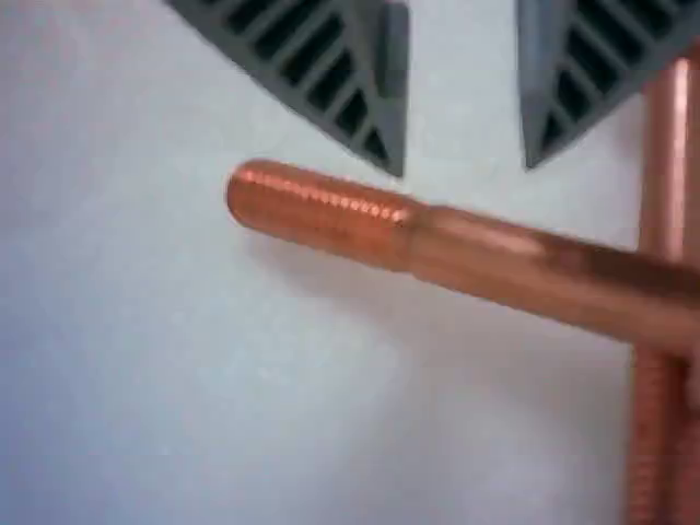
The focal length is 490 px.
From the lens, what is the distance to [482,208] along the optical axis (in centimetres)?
16.0

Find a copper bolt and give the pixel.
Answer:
[436, 234]

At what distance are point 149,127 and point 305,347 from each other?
92 mm

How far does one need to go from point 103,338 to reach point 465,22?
0.16 metres

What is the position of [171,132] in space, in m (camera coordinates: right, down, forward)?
(-0.054, -0.039, 0.151)

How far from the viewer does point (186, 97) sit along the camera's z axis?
14.6cm

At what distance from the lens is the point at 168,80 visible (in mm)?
144

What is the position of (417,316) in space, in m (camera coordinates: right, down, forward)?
(0.024, 0.020, 0.178)

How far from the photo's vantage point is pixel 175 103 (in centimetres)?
14.7

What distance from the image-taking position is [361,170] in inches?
6.06

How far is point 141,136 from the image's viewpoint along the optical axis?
5.96 inches

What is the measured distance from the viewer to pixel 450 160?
0.15 metres

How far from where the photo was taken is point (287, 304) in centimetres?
17.7

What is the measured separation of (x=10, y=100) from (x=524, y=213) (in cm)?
16.1
